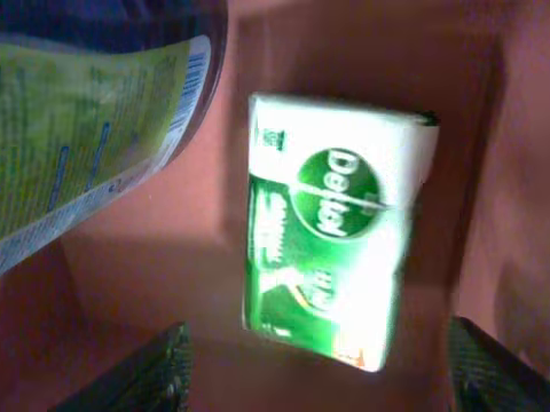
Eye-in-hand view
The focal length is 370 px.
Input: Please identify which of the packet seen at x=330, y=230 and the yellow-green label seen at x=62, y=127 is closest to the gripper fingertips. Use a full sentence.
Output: Of the packet seen at x=330, y=230 and the yellow-green label seen at x=62, y=127, the one the claw is nearest to is the packet.
